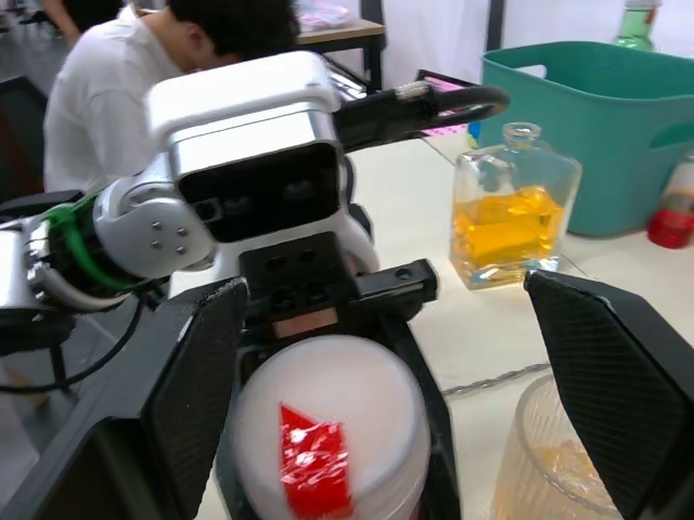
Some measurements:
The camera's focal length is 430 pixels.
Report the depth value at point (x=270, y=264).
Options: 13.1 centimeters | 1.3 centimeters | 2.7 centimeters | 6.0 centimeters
13.1 centimeters
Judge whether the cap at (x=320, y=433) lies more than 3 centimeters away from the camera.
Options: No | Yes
Yes
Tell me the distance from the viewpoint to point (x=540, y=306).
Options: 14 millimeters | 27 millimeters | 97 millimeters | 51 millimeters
97 millimeters
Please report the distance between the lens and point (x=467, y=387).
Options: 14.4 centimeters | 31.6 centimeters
31.6 centimeters
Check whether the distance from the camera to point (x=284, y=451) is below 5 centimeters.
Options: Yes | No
No
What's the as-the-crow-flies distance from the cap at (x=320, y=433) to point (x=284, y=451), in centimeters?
0.7 centimeters
